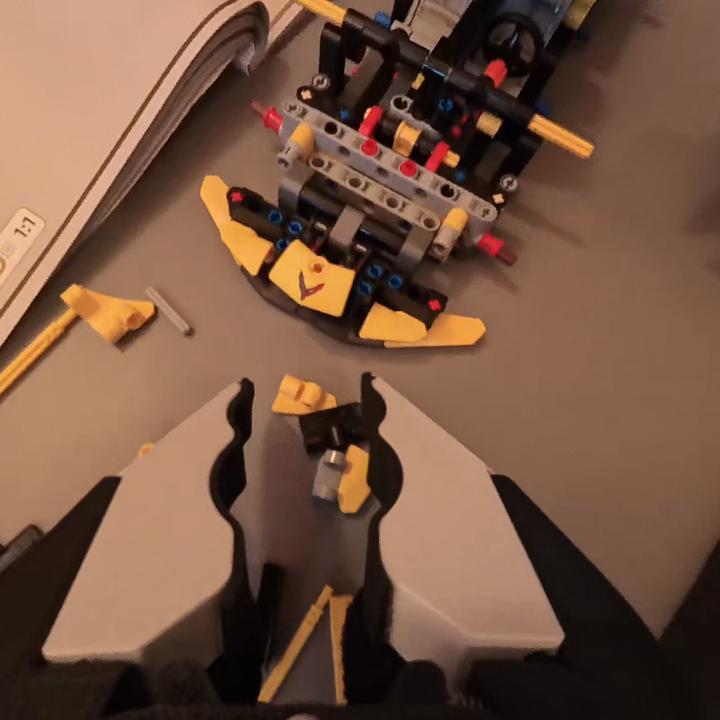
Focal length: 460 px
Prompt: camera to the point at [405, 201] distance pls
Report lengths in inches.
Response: Maybe 7.3 in.

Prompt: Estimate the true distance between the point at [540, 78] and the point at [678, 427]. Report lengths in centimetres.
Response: approx 15.2 cm

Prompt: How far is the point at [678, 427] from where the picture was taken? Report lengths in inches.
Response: It's 7.6 in away.

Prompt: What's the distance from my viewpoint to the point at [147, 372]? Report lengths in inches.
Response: Approximately 6.5 in.

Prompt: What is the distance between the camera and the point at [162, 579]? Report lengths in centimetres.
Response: About 6.5 cm.

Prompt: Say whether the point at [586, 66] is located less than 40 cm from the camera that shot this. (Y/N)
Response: Y.

